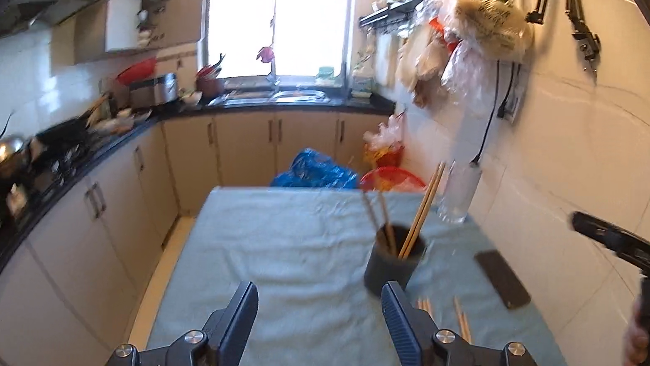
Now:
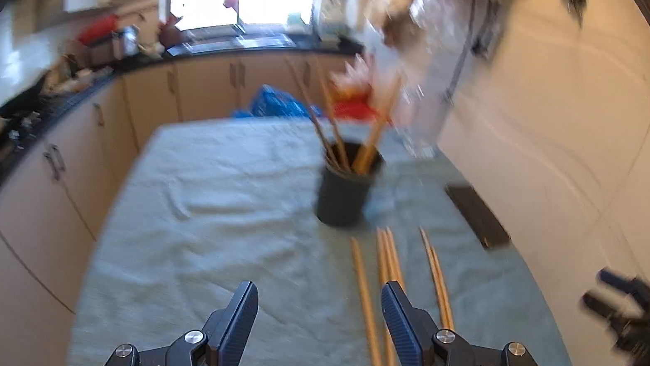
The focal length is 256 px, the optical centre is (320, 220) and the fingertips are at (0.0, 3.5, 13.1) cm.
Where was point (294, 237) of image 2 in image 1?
[347, 308]
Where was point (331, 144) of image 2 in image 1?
[381, 227]
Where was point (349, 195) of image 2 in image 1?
[395, 273]
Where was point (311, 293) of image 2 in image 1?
[362, 355]
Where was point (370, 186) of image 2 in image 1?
[414, 267]
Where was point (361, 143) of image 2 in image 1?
[408, 229]
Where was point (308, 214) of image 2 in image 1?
[359, 287]
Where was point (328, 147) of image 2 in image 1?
[378, 229]
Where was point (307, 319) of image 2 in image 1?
out of view
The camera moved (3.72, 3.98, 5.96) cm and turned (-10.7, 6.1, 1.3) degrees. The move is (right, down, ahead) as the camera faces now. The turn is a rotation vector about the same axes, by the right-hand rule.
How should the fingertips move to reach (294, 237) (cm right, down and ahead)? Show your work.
Same point in image 1: (347, 308)
Lens distortion: too large to triangulate
Depth ~ 33.7 cm
Right of the camera = (x - centre x) * depth / focal length = (294 - 320) * 33.7 / 256 = -3.4 cm
Down from the camera = (y - centre y) * depth / focal length = (237 - 220) * 33.7 / 256 = 2.2 cm
Offset = (right, down, depth) - fingertips = (-3.4, 2.2, 33.7) - (0.0, 3.5, 13.1) = (-3.4, -1.3, 20.6) cm
Is that point where the fingertips would close? no
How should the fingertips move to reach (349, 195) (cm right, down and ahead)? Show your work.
Same point in image 1: (395, 273)
Lens distortion: too large to triangulate
Depth ~ 32.1 cm
Right of the camera = (x - centre x) * depth / focal length = (349 - 320) * 32.1 / 256 = 3.6 cm
Down from the camera = (y - centre y) * depth / focal length = (195 - 220) * 32.1 / 256 = -3.1 cm
Offset = (right, down, depth) - fingertips = (3.6, -3.1, 32.1) - (0.0, 3.5, 13.1) = (3.6, -6.6, 19.0) cm
Is that point where the fingertips would close? no
